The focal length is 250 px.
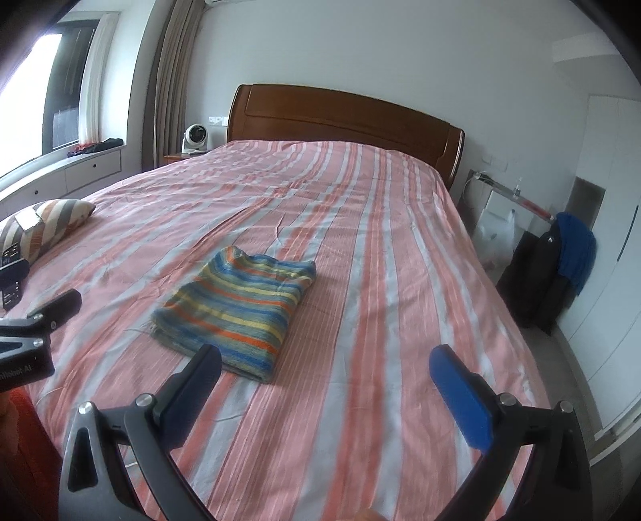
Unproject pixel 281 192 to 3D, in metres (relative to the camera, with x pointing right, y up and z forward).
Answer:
(-0.162, 0.313, 0.888)

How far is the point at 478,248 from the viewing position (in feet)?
4.64

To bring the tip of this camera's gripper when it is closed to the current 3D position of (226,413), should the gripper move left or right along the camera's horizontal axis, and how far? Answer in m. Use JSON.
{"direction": "left", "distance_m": 0.110}

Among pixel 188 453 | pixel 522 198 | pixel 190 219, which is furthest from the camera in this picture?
pixel 522 198

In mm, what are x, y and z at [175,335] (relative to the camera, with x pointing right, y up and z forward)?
(-199, -81, 278)

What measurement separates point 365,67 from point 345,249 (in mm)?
1716

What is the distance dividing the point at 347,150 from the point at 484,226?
103.6cm

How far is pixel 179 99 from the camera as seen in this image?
5.172 feet

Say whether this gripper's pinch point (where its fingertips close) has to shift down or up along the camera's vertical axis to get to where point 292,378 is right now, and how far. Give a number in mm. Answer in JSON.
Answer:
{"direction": "down", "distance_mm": 94}

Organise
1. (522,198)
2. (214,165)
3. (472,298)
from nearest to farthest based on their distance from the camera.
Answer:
(472,298), (214,165), (522,198)

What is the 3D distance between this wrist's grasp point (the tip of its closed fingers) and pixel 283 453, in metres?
0.17

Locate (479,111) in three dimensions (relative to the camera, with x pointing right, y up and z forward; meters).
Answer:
(1.238, 1.301, 1.339)

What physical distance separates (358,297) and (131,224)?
1.968 feet

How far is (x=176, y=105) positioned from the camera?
158.8cm

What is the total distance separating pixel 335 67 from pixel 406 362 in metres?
2.04

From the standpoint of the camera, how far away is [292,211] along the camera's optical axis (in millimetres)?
745

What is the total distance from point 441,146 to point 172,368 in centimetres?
195.5

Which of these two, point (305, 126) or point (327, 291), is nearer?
point (327, 291)

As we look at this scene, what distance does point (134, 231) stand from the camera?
0.47 meters

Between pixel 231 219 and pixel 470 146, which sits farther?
pixel 470 146

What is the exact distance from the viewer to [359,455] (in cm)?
21.5

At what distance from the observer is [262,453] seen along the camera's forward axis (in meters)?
0.20

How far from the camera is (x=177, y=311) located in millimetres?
301

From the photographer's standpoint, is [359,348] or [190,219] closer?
[359,348]

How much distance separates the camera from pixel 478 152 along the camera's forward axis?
1.52 meters

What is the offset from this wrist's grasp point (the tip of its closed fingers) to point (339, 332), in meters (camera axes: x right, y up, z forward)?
(0.021, -0.053, 0.241)

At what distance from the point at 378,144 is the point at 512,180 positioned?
48.98 inches
